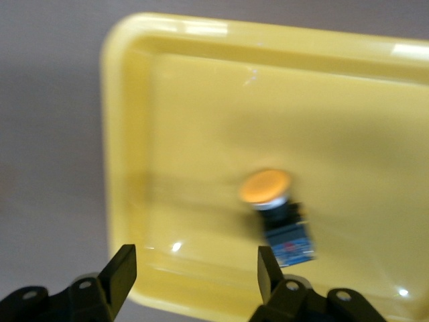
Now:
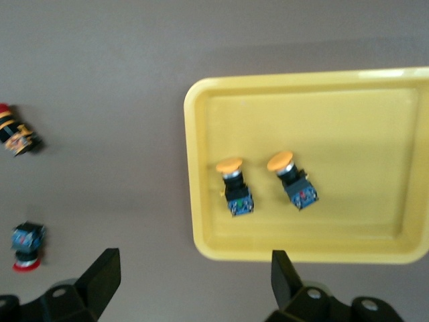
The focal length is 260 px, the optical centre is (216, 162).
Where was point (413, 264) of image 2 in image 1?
out of view
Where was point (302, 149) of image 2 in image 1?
[302, 170]
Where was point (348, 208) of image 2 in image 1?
[356, 269]
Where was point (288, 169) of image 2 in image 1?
[275, 204]
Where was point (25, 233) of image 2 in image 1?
out of view
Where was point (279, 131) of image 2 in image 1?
[272, 135]
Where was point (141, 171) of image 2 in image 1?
[44, 159]
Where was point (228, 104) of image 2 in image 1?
[191, 73]
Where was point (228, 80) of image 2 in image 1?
[190, 25]
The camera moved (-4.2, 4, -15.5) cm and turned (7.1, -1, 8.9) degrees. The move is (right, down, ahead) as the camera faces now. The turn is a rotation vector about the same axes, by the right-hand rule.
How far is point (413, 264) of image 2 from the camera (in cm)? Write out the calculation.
Same point in image 1: out of view, so can't triangulate
Depth by eye ≈ 39.4 cm
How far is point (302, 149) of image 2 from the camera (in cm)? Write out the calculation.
Same point in image 1: (302, 170)
Lens distortion: small
With the camera's turn undone = (302, 170) rotated by (-7.1, 1, -8.9) degrees = (311, 189)
Parallax in y = 189 - 149 = 40 px
Pixels from centre = 189 - 162 = 27 px
Depth = (focal length · move down - pixels from centre · move ahead) / parallax = (260 · 4 - 27 · (-15.5)) / 40 = (1040 - (-418.5)) / 40 = 1458.5 / 40 = 36.5 cm
